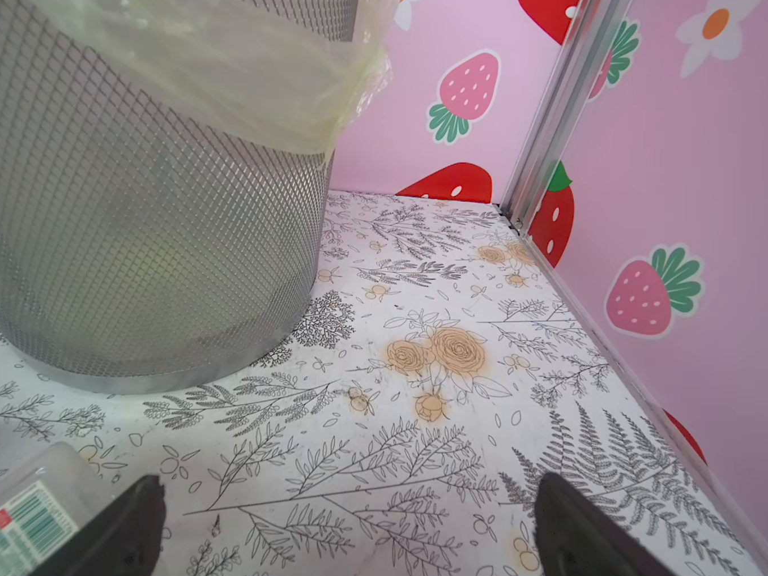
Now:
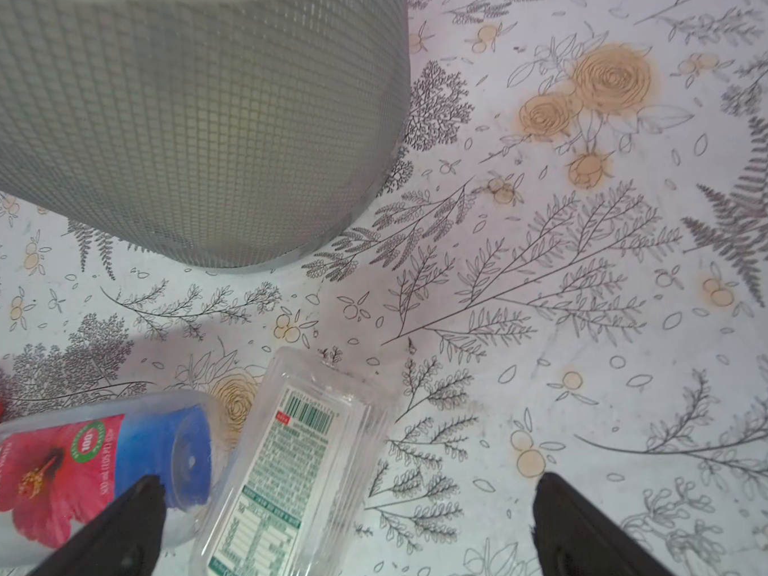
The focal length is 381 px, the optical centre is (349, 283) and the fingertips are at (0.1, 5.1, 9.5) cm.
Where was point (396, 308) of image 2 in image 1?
[219, 476]
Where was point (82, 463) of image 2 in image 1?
out of view
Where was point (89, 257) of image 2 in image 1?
out of view
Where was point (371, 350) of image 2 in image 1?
[170, 517]
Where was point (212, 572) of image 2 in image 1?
out of view
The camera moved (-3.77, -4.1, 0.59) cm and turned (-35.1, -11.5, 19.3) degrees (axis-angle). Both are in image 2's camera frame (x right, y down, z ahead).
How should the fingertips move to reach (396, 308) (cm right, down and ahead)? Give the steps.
Match in image 1: (219, 476)
Lens distortion: small, but non-square pixels can throw off triangulation
Depth by eye ~ 21.6 cm
Right of the camera = (x - centre x) * depth / focal length = (396 - 349) * 21.6 / 381 = 2.7 cm
Down from the camera = (y - centre y) * depth / focal length = (308 - 283) * 21.6 / 381 = 1.4 cm
From the fingertips = (right, down, depth) - fingertips = (2.7, 1.4, 21.6) - (0.1, 5.1, 9.5) = (2.6, -3.7, 12.1) cm
Between the fingers? no
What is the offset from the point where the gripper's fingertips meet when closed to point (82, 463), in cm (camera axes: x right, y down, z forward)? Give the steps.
Match in image 1: out of view, so can't triangulate
Depth by eye ~ 16.1 cm
Right of the camera ~ -11.3 cm
Down from the camera ~ 7.1 cm
From the fingertips = (right, down, depth) - fingertips = (-11.3, 7.1, 16.1) - (0.1, 5.1, 9.5) = (-11.4, 2.0, 6.6) cm
Between the fingers? no
